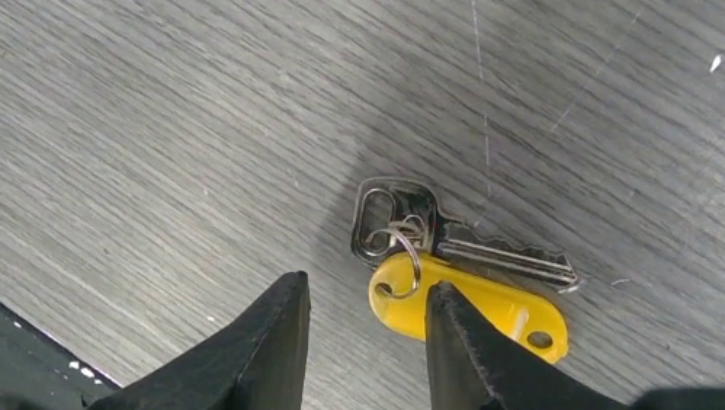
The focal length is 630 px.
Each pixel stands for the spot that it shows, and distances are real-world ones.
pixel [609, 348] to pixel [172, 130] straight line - 0.120 m
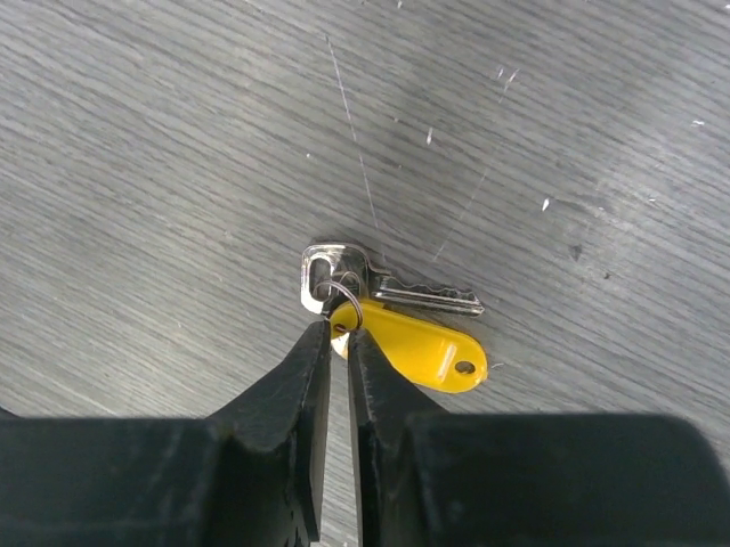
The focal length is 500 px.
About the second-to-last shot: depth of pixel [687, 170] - 0.126 m
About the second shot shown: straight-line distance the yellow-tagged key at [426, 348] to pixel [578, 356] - 0.043 m
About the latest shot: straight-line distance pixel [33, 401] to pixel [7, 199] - 0.085 m
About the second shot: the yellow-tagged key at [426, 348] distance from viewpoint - 0.144 m
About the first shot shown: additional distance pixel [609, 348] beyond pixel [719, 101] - 0.025 m
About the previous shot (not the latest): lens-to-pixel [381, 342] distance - 0.165 m
